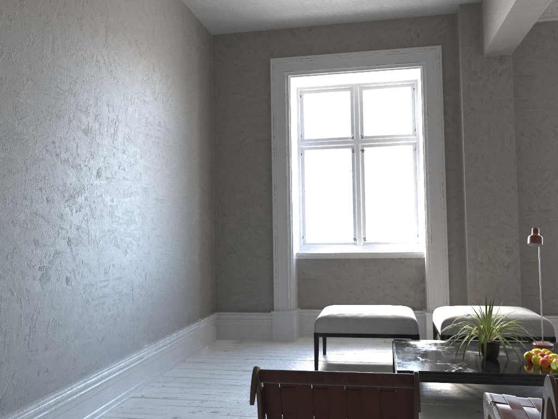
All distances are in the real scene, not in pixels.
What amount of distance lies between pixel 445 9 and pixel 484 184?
1785 mm

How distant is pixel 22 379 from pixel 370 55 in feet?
13.5

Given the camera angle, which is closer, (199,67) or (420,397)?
(420,397)

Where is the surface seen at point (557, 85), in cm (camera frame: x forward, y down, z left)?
(468, -120, -250)

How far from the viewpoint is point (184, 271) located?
4.40 meters

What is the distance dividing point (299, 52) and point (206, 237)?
7.18 ft

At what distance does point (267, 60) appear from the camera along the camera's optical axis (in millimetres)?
5180

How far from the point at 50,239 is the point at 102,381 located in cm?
100

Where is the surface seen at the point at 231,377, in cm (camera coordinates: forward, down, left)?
(378, 131, 54)

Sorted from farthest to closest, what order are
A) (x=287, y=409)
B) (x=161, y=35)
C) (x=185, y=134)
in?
(x=185, y=134), (x=161, y=35), (x=287, y=409)

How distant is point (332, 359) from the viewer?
4.24m

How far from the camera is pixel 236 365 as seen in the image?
13.5 feet

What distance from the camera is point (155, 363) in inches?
148

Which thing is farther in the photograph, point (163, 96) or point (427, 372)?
point (163, 96)

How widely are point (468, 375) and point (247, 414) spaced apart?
136cm

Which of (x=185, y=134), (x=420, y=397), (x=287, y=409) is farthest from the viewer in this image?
(x=185, y=134)

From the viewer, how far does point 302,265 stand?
5.25 metres

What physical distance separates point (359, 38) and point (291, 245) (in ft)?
7.45

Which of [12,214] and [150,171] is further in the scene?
[150,171]

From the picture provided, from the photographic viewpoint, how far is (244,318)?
16.7 ft

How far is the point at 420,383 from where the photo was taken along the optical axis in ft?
11.7

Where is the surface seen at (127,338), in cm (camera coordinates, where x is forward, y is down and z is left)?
(339, 91, 121)

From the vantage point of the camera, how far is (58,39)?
274 centimetres
